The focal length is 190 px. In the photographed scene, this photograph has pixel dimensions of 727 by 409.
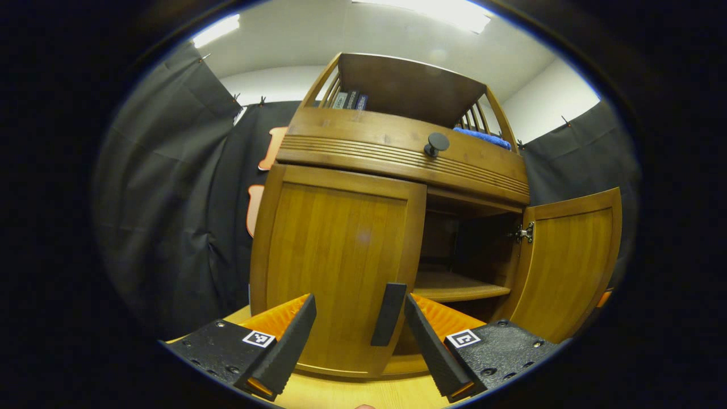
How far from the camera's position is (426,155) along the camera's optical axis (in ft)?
0.992

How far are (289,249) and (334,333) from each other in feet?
0.620

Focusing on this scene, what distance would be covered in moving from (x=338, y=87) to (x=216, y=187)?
0.799m

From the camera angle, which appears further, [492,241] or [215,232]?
[215,232]

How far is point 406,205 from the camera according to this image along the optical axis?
0.934 ft

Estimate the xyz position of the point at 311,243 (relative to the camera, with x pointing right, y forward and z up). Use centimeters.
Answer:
(-7.8, 26.5, -6.5)

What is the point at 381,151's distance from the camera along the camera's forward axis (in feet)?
0.979

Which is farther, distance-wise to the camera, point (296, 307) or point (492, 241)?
point (492, 241)

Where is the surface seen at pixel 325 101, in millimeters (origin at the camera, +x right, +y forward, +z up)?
(-120, 479, 377)

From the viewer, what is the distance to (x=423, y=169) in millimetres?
295

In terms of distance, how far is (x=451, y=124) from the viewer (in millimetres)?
765

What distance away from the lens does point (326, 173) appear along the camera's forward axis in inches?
11.13

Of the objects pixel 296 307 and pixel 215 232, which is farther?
pixel 215 232

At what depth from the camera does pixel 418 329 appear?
9.3 cm

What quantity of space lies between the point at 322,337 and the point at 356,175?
0.329 m

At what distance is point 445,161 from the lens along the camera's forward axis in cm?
30.3

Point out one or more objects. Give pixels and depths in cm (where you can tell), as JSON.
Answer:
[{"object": "inner shelf", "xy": [454, 287]}, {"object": "shoe cabinet", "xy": [397, 153], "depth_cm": 30.0}, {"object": "table", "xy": [341, 395]}]

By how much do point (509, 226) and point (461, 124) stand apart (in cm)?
64.1
